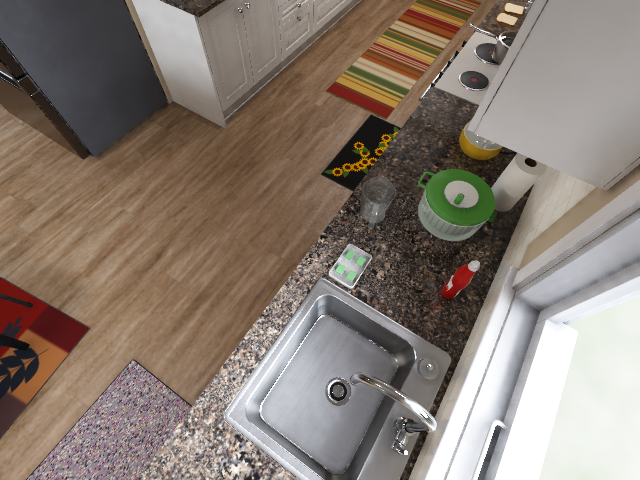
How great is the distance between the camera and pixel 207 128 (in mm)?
2811

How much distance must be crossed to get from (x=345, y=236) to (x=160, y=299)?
1391 millimetres

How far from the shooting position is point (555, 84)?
0.66 m

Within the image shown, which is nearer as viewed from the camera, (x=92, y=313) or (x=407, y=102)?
(x=92, y=313)

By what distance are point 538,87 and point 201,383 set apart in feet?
6.40

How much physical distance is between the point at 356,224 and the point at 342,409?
0.66 meters

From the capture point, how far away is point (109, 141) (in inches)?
103.56

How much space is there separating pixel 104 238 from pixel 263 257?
1078 mm

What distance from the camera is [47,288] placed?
2.11m

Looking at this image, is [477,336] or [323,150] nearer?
[477,336]

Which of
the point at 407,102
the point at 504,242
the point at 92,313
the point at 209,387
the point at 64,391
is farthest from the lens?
the point at 407,102

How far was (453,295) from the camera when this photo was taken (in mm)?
1156

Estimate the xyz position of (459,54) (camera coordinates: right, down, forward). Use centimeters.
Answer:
(76.7, -102.0, 188.2)

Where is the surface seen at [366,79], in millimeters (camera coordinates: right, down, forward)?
(430, -1483, 3164)

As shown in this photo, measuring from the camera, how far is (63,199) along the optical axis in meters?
2.43

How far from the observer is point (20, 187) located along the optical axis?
247.4 cm

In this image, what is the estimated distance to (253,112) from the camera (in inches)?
114.86

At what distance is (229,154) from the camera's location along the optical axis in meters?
2.68

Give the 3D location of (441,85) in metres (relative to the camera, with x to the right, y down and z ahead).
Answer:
(0.621, -0.790, 1.750)

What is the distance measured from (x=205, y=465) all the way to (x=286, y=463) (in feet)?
0.73

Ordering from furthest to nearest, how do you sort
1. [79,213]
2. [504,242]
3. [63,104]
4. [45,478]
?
[79,213] > [63,104] > [45,478] > [504,242]

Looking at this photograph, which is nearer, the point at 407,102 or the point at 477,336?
the point at 477,336

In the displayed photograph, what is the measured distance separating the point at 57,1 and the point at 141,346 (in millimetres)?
2006
